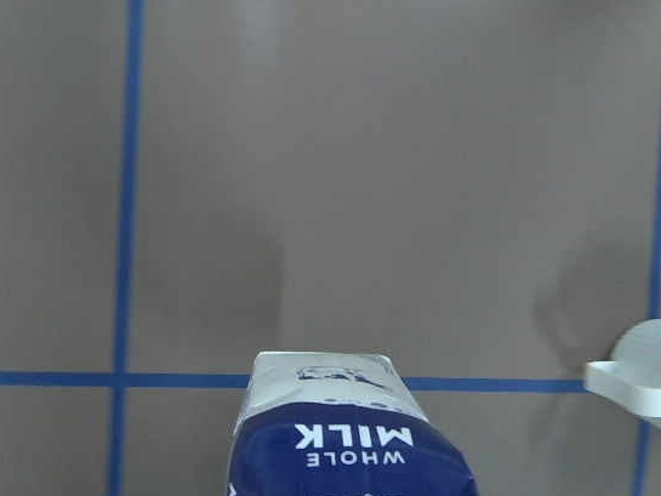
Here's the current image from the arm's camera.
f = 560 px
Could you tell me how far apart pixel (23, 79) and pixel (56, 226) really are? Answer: 10.0 centimeters
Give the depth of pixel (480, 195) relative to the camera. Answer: 41.8 centimeters
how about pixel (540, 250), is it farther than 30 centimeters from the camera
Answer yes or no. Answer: yes
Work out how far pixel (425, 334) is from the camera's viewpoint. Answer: 41.7 centimeters
